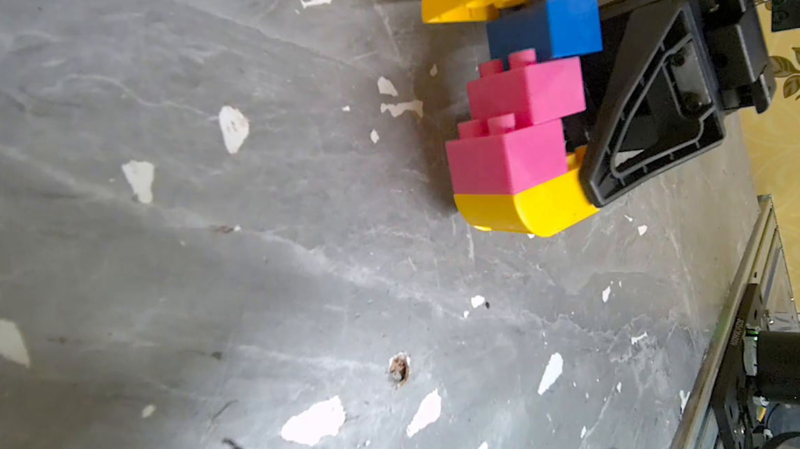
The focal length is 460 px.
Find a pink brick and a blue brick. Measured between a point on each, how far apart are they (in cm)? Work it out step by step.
Pink brick: at (497, 165), depth ≈ 16.0 cm
Blue brick: at (557, 26), depth ≈ 15.7 cm
Offset in the image plane ≈ 4.8 cm
Depth offset = 16.0 − 15.7 = 0.3 cm
Total distance = √(offset in the image plane² + depth offset²) = √(4.8² + 0.3²) = 4.8 cm
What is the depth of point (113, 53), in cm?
12.0
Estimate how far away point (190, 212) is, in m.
0.128
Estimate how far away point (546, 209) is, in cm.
17.0
